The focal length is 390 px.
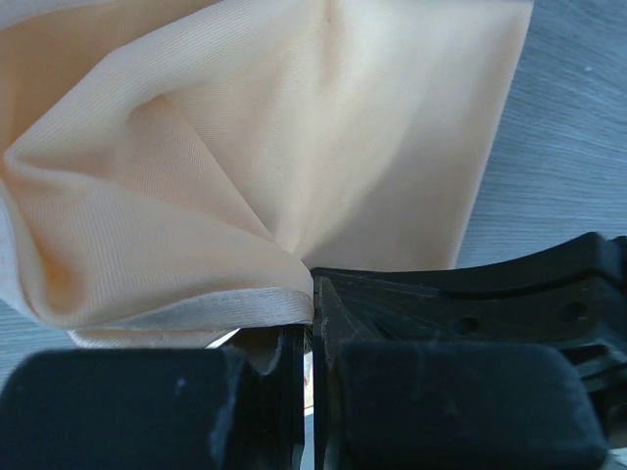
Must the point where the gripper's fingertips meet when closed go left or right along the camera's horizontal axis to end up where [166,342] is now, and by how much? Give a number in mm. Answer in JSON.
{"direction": "left", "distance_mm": 44}

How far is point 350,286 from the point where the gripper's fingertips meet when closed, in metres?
0.024

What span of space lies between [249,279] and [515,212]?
19.9cm

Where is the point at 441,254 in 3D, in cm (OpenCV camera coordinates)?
(6.9, 0.9, 20.9)

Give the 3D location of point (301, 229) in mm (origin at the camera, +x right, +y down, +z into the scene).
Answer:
(-6, -3, 165)

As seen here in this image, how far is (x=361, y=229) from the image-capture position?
0.603ft

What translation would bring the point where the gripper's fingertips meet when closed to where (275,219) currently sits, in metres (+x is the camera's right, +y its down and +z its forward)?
(-0.012, -0.025, 0.003)

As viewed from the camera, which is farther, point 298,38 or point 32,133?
point 298,38

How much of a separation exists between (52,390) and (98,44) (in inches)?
4.21

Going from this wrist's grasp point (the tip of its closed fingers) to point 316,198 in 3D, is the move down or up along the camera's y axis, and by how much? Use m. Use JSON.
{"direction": "up", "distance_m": 0.035}

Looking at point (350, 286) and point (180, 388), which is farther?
point (350, 286)

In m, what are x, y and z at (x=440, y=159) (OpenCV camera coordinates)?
(0.061, -0.038, 0.185)

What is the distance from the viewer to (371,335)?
0.294 feet

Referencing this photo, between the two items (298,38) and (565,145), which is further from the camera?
(565,145)

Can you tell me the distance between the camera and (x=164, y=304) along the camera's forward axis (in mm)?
102

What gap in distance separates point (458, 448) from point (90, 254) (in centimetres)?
9.6

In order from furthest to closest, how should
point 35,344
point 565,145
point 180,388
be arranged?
point 565,145 → point 35,344 → point 180,388

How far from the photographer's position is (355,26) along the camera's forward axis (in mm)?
132

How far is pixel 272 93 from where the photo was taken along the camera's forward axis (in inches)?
5.13

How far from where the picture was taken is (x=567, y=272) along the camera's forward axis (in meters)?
0.121

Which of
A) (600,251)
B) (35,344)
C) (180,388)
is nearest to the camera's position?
(180,388)

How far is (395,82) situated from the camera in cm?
15.3

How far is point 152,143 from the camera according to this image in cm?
11.3

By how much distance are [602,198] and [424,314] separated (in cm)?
22.7

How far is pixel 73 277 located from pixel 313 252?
0.327 feet

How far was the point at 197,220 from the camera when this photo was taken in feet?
0.368

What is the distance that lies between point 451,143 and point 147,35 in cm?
13.6
